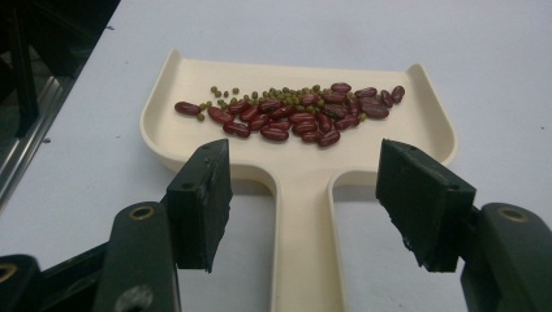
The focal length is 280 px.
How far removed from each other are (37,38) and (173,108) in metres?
1.090

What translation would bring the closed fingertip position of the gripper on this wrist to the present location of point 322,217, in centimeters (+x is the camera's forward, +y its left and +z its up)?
(3.1, -1.3, -2.9)

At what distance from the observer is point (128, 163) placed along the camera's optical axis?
15.7 cm

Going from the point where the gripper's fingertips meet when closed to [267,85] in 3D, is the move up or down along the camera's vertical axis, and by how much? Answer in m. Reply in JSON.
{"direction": "up", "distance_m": 0.053}

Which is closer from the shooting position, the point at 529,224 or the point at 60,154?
the point at 529,224

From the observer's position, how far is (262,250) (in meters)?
0.131

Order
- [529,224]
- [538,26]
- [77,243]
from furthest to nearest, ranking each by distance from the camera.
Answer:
[538,26], [77,243], [529,224]

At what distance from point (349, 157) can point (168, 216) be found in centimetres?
11.9

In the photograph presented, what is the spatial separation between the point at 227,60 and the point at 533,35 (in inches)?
11.18

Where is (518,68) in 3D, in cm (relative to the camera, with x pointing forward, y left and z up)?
(23.0, -19.9, 7.2)

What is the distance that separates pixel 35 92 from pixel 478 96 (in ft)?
4.095

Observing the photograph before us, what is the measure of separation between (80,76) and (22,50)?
0.892 meters

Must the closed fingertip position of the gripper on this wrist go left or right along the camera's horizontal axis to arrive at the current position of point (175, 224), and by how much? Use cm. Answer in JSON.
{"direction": "left", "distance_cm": 3.5}

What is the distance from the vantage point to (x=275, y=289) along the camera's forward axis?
0.112 m

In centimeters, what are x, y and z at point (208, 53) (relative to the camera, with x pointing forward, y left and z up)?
(22.2, 5.3, 8.1)

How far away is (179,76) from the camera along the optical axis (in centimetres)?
20.5

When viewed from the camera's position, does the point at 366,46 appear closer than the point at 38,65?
Yes

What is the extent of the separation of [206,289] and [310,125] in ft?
0.345

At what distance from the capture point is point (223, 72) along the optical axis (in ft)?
0.689

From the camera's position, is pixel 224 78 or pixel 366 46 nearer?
pixel 224 78

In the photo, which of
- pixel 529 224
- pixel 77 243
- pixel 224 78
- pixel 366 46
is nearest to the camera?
pixel 529 224

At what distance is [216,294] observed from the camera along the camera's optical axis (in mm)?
119

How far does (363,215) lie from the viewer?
144 millimetres

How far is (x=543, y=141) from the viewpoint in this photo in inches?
7.14

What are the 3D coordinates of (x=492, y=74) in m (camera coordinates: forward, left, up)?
(0.223, -0.172, 0.065)

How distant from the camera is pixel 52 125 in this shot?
0.567 feet

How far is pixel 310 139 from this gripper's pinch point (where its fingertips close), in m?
0.060
